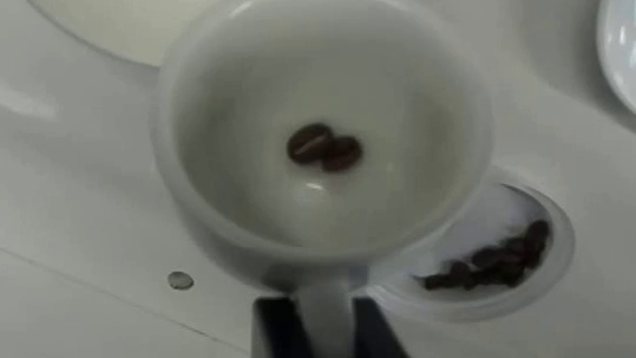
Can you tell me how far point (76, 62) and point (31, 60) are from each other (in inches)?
0.74

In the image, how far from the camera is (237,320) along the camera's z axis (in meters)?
0.46

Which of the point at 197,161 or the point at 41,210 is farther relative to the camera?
the point at 41,210

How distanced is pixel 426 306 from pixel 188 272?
116mm

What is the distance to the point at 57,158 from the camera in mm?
380

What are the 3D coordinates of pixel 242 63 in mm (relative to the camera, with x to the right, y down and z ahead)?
(-16, -24, 184)

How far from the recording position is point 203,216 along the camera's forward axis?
0.512 ft

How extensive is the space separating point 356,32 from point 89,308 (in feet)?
1.01

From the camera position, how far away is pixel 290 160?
20.6 cm

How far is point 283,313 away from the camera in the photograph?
6.18 inches

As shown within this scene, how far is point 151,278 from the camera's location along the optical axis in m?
0.43

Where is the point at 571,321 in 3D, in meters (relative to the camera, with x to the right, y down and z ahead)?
(0.123, 0.071, 0.451)

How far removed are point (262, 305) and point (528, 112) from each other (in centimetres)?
22.6

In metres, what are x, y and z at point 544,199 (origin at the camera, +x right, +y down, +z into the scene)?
(0.094, 0.009, 0.392)

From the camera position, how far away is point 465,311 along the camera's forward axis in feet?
1.45

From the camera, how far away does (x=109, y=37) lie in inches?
8.05

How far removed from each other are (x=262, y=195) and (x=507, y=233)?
228mm

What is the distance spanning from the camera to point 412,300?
421mm

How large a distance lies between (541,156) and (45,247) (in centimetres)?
23.3
